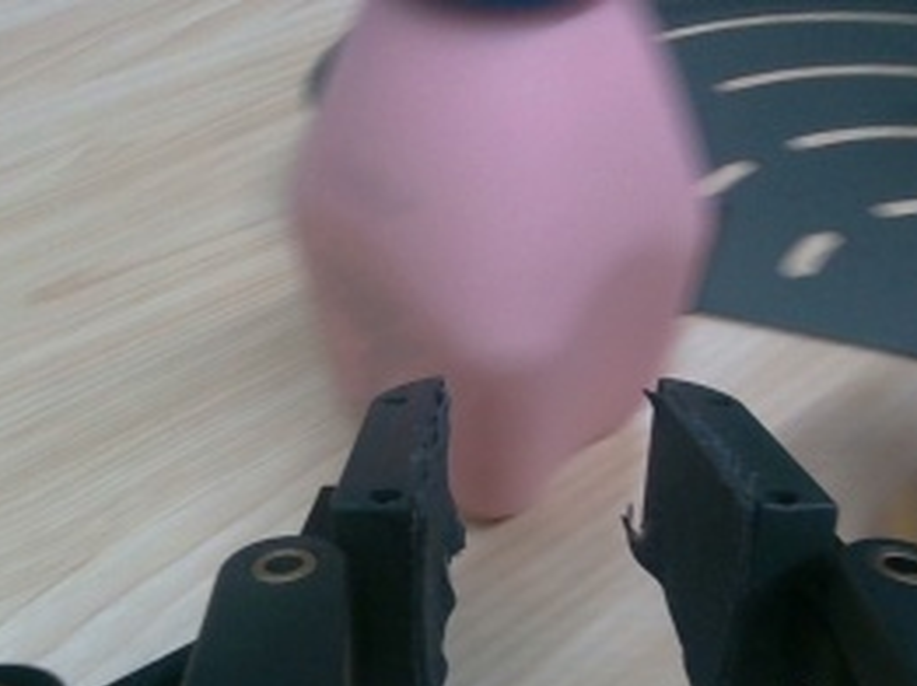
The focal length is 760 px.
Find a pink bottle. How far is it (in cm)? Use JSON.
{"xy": [509, 225], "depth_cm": 12.1}
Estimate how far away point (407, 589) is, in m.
0.077
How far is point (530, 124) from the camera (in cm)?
11.7
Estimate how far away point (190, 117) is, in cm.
27.8
